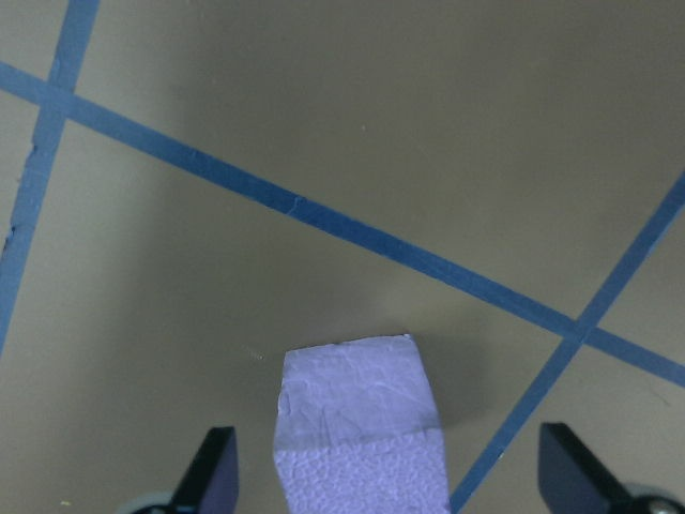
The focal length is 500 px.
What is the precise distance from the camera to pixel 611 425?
0.247 metres

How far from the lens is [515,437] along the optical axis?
0.249m

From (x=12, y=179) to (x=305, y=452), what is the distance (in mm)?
158

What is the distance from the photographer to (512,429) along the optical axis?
0.247m

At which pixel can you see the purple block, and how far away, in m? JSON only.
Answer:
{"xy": [360, 428], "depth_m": 0.175}

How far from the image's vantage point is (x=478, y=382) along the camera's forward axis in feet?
0.777

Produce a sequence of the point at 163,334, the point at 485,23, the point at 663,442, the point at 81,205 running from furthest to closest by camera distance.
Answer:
the point at 663,442, the point at 163,334, the point at 81,205, the point at 485,23

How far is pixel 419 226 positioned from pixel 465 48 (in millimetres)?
71

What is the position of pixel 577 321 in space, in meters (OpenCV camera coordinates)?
(0.105, 0.031, 0.226)

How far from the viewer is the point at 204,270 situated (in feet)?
0.702

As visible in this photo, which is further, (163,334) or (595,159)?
(163,334)

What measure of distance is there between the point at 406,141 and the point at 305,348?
4.04 inches

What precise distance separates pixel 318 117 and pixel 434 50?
0.050 metres

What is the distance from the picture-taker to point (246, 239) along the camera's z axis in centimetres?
20.9

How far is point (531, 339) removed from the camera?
22.9 cm

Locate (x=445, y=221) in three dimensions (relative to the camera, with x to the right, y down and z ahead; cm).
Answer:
(4.1, -1.4, 20.8)

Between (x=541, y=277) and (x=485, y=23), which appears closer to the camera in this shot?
(x=485, y=23)

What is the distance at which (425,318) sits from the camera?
0.224 meters
